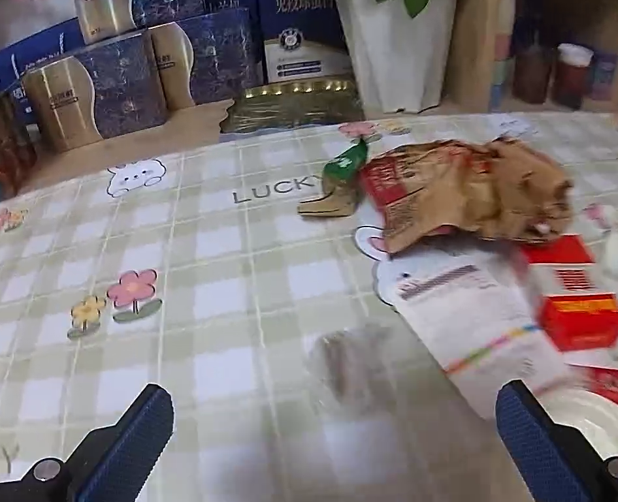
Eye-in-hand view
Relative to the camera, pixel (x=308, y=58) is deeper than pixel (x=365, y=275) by 16.8 inches.
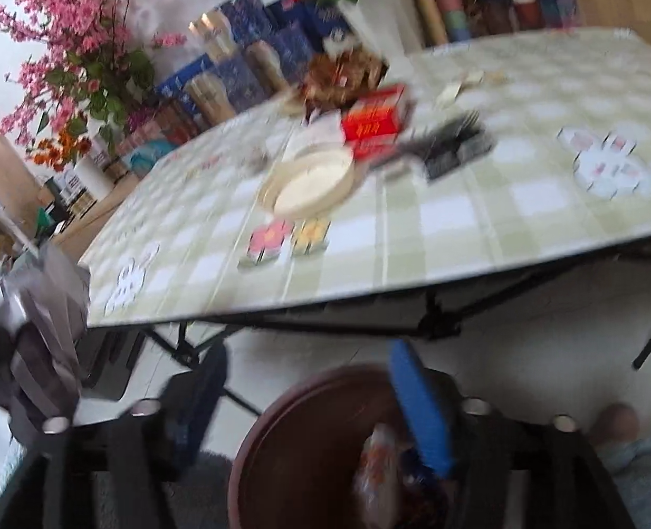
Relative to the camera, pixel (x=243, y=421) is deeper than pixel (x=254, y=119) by 4.7 inches.
